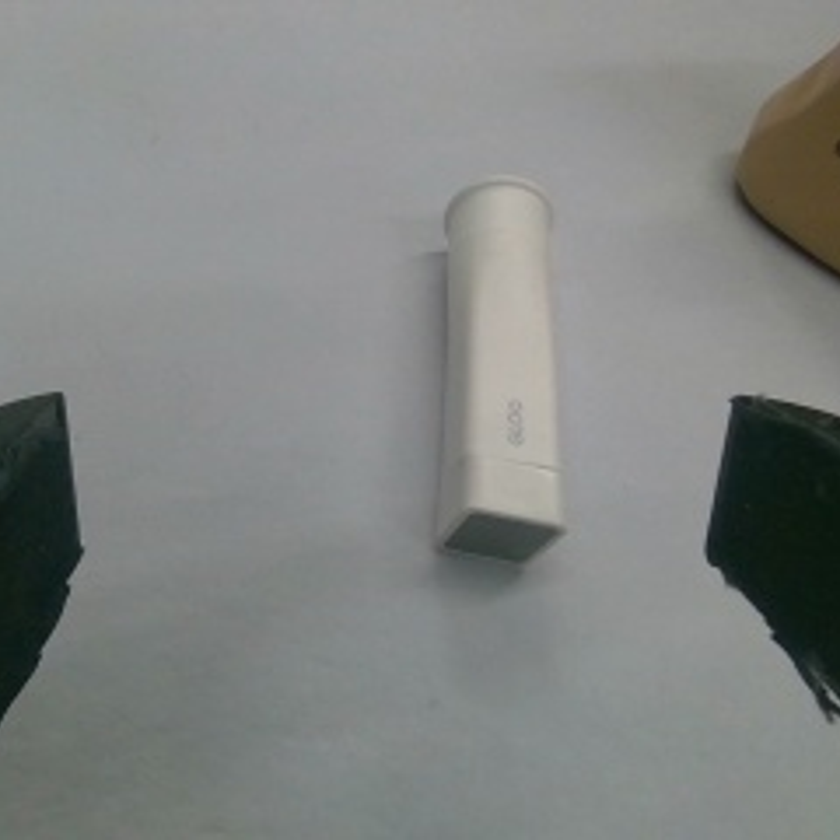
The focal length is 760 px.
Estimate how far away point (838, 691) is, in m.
0.078
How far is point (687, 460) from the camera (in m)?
0.176
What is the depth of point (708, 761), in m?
0.137
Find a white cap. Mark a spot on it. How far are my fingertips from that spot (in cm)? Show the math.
Where the fingertips would meet: at (382, 433), depth ≈ 11.2 cm
White cap: at (502, 376), depth ≈ 15.3 cm
Ahead = object depth - fingertip depth = 15.3 - 11.2 = 4.1 cm
Right of the fingertips ≈ 2.8 cm
Down from the fingertips ≈ -1.1 cm
Distance = √(ahead² + right² + down²) = √(4.1² + 2.8² + (-1.1)²) = 5.1 cm
